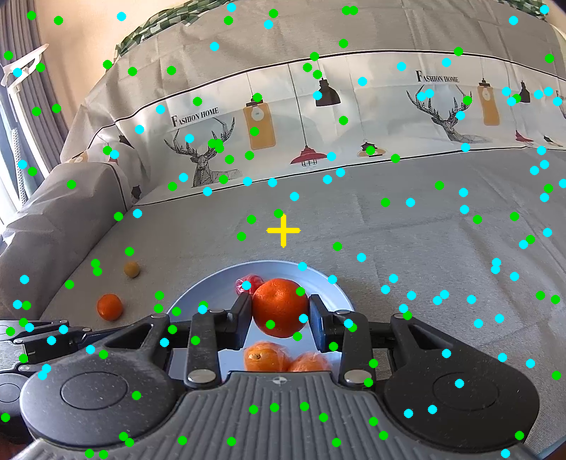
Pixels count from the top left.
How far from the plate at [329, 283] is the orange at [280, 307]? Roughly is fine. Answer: Roughly 0.14 metres.
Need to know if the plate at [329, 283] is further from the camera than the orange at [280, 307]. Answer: Yes.
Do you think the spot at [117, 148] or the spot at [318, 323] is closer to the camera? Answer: The spot at [318, 323].
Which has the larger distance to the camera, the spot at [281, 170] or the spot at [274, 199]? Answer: The spot at [281, 170].
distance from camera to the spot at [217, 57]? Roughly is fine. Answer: Roughly 0.51 metres.
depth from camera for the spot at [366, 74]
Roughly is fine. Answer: Roughly 0.50 metres.
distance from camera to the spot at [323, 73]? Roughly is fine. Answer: Roughly 0.51 metres.
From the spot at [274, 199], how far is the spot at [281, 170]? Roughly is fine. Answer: Roughly 0.11 metres.
